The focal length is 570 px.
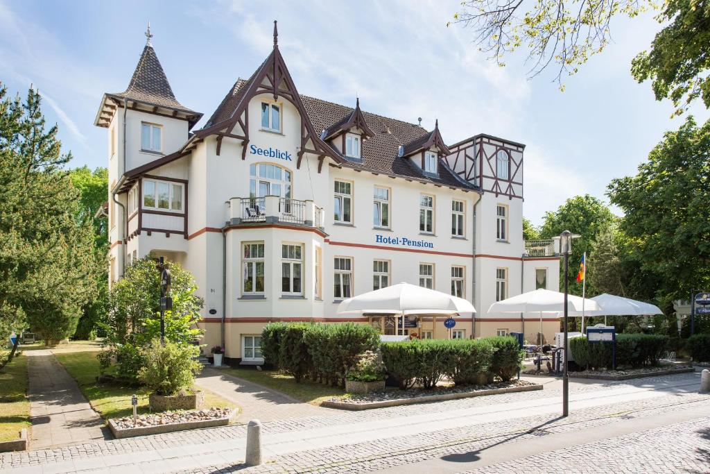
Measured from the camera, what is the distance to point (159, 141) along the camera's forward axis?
79.2 feet

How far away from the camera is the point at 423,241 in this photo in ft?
89.8

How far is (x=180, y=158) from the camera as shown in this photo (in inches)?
901

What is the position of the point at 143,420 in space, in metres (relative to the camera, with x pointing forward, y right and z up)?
(10.47, -3.91, -3.39)

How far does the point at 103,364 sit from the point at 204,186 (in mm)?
7901

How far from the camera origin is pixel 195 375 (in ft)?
56.7

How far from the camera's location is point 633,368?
19.9 metres

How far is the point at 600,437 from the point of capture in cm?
991

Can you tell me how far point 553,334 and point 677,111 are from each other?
821 inches

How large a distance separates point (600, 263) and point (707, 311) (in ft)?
44.1

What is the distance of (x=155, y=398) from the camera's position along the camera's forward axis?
1163 cm

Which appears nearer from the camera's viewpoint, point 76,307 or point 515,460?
point 515,460

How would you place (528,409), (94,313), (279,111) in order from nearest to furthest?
(528,409), (279,111), (94,313)

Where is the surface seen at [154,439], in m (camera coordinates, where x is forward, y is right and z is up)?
(9.62, -3.40, -3.44)

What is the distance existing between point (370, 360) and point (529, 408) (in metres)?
3.94

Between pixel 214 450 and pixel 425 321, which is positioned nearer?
pixel 214 450

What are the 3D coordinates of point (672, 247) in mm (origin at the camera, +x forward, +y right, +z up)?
(27781, 15588, -510)

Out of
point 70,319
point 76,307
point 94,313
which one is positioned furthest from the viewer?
point 94,313

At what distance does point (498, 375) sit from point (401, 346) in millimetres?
3705

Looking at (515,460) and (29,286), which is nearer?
(515,460)

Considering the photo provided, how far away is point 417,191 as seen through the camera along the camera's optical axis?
27500 mm

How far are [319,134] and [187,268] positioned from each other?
8.64 meters

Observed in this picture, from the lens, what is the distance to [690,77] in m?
10.8
